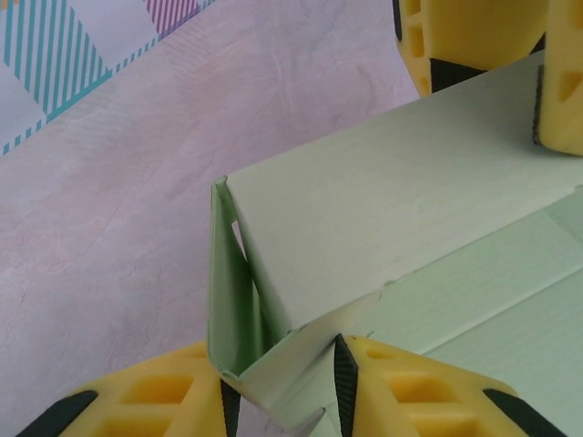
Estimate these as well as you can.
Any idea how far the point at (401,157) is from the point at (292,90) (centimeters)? ~23.7 cm
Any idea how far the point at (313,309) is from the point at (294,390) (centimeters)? ~3.8 cm
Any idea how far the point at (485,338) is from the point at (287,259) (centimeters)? ~12.0 cm
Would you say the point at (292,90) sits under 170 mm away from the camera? nope
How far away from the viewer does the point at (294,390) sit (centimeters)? ~9.1 cm
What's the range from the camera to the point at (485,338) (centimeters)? ~14.7 cm
